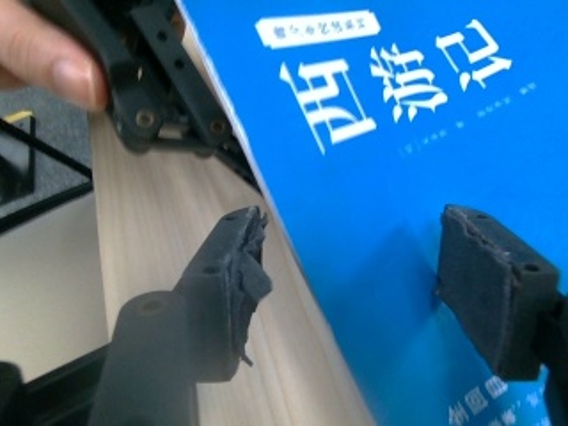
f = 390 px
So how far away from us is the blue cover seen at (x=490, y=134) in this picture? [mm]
116 mm
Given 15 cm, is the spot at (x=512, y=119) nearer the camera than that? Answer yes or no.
yes
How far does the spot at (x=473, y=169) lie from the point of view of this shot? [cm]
11.1 cm
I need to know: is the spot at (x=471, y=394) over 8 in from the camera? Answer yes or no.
no
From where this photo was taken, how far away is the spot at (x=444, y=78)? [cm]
12.0 cm
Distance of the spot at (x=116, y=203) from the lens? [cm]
19.7 cm
